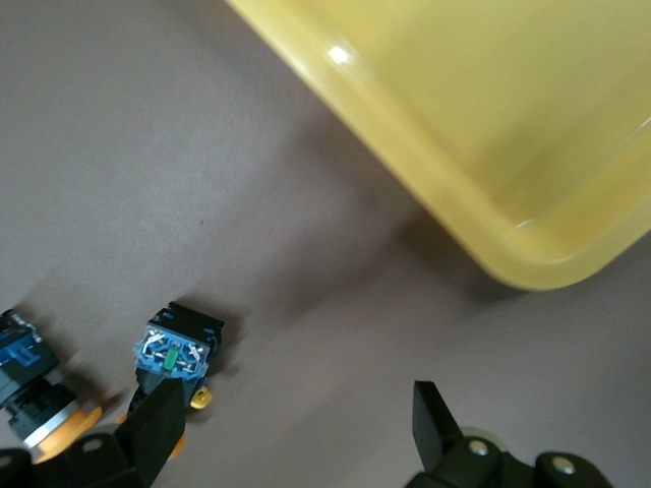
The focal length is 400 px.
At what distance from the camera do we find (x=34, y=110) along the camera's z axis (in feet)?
0.63

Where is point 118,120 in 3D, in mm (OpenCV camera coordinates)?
(-103, -61, 192)

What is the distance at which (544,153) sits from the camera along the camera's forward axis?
0.19 metres

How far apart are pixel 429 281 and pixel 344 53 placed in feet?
0.39

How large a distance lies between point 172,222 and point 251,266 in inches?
1.85

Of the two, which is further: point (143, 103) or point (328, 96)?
point (143, 103)

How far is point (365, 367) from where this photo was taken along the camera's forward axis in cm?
22.2

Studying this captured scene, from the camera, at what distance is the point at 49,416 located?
0.669 feet

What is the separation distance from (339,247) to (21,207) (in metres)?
0.17

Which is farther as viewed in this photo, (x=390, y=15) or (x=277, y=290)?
(x=277, y=290)

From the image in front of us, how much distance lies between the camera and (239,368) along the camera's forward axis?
0.735 feet

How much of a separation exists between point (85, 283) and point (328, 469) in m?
0.18

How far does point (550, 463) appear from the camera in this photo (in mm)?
97

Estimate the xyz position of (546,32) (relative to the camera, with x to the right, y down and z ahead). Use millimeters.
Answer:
(99, -97, 176)

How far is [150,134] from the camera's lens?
0.633 ft

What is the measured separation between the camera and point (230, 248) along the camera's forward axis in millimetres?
207

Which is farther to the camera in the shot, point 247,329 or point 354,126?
point 247,329
